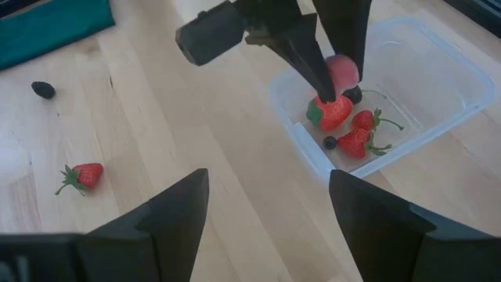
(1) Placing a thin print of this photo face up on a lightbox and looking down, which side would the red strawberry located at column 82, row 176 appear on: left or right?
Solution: left
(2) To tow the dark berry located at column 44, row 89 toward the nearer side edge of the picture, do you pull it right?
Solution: no
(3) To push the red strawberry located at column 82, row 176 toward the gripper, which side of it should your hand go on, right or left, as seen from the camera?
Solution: left
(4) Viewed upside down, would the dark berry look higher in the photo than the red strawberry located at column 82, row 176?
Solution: no
